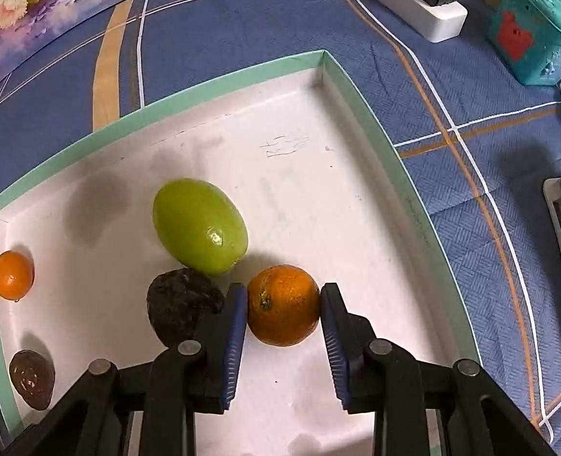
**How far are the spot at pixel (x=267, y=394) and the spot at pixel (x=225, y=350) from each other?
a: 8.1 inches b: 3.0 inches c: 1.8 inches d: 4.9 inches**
b: 3.0 inches

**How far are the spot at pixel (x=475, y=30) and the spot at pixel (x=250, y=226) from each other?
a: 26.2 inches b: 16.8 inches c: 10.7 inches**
c: 10.7 inches

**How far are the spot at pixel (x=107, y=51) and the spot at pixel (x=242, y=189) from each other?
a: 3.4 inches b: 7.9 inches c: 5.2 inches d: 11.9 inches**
b: 7.9 inches

